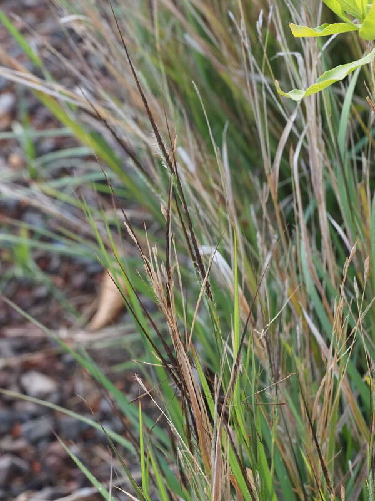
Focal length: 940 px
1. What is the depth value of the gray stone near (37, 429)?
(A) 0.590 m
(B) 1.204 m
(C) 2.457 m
A
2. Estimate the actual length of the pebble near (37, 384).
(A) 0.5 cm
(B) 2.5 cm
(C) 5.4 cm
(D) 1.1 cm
B
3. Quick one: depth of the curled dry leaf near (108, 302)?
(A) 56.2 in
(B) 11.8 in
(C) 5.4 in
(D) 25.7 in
D
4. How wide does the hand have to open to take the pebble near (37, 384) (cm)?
1.6 cm
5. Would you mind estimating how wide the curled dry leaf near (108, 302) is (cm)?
1.8 cm
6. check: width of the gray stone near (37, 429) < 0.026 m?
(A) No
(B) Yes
B
